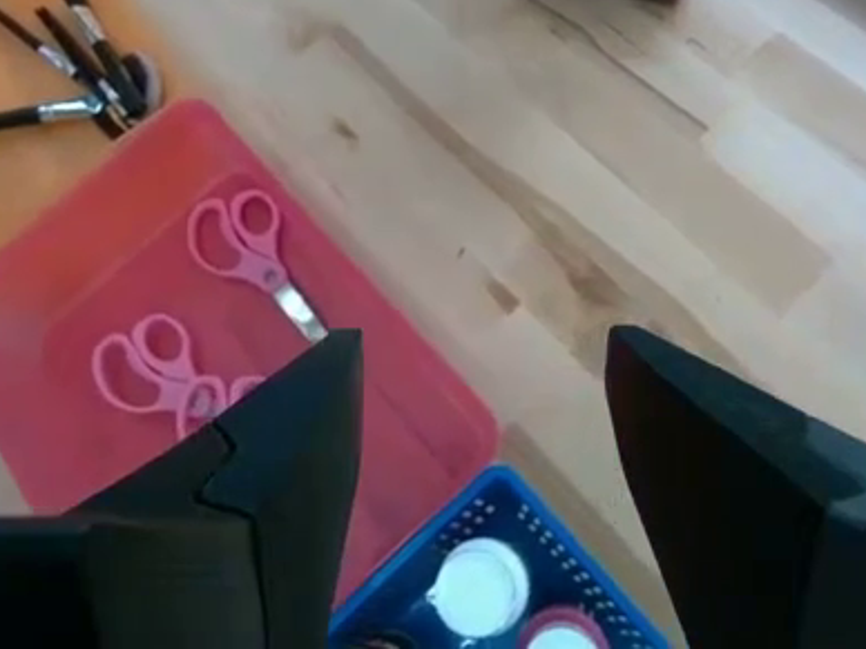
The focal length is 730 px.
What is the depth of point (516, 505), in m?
0.300
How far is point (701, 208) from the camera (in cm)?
38.9
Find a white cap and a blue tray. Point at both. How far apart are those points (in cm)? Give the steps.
White cap: pixel (476, 594), depth ≈ 24.5 cm
Blue tray: pixel (496, 511), depth ≈ 30.1 cm
Offset in the image plane ≈ 1.4 cm
Depth offset = 30.1 - 24.5 = 5.6 cm
Straight-line distance = √(offset in the image plane² + depth offset²) = √(1.4² + 5.6²) = 5.8 cm
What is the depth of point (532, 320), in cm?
38.5
